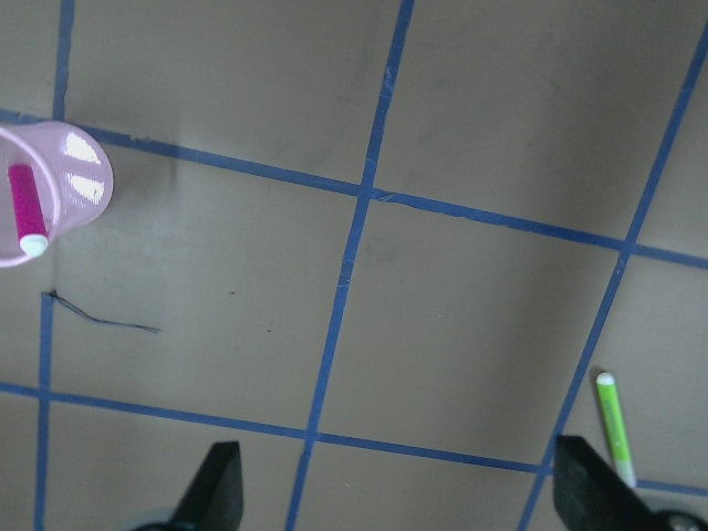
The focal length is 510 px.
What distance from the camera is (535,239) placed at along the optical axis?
0.448m

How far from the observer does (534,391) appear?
1.616ft

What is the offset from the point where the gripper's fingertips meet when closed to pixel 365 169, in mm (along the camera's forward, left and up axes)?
(263, 4, 136)

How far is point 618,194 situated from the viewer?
43.9 cm

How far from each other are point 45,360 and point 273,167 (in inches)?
10.66

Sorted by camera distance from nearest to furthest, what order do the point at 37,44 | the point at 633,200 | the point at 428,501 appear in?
the point at 37,44 < the point at 633,200 < the point at 428,501

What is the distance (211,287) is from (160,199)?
0.084 metres

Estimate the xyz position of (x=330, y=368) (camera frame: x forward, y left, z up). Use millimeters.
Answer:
(475, 24, -95)

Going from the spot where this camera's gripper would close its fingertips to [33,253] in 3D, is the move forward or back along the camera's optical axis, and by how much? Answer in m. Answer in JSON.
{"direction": "forward", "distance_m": 0.158}

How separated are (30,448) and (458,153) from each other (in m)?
0.479

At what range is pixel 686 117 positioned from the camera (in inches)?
16.63

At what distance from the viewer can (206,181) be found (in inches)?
16.53

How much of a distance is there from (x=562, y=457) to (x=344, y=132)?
32.4 cm

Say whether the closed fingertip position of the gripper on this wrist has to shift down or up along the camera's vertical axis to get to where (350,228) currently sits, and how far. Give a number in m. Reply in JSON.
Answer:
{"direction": "up", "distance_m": 0.089}

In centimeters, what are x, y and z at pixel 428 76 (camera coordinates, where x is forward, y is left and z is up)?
(40.4, -5.7, 14.8)

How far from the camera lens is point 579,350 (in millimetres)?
482

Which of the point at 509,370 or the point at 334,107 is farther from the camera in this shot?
the point at 509,370

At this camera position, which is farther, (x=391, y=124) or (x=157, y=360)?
(x=157, y=360)

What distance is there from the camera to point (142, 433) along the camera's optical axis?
0.486 metres

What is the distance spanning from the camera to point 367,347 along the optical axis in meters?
0.471

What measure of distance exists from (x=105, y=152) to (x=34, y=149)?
0.317 ft

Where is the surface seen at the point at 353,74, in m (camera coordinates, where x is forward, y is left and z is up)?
(0.401, 0.002, 0.149)

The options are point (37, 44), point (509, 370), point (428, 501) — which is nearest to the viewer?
point (37, 44)

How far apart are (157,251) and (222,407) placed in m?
0.158

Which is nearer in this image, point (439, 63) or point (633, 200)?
point (439, 63)

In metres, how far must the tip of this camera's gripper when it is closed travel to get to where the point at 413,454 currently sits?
0.373

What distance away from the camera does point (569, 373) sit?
0.489 meters
